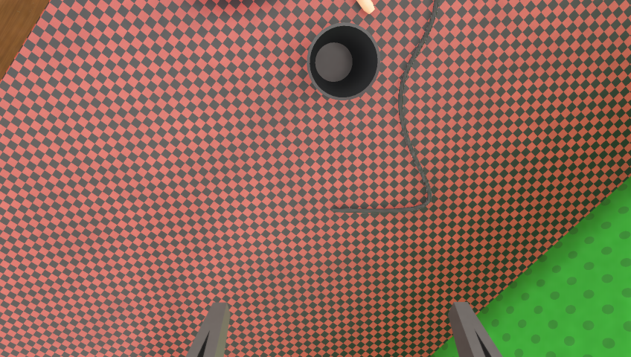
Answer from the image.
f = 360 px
1. Measure the cup seen at 343,61 to the spot at pixel 103,143, straight line. Measure in centimetres.
~32.2 centimeters.
2. Which sits in front relative to the camera, the spot at pixel 449,198 or the spot at pixel 143,62?
The spot at pixel 143,62.
3. Tell me if the cup seen at 343,61 is nearer to the camera than 19 centimeters.
Nope.
4. How far is the spot at pixel 472,155 from where the picture was taken (centimetres)?
~50.1 centimeters.
5. How far is the spot at pixel 449,198 away from the spot at pixel 40,216 (centimetres)?
~56.5 centimeters.
6. If I'm looking through this camera, how far away is the spot at pixel 168,210 (centimetres)?
~49.7 centimeters.
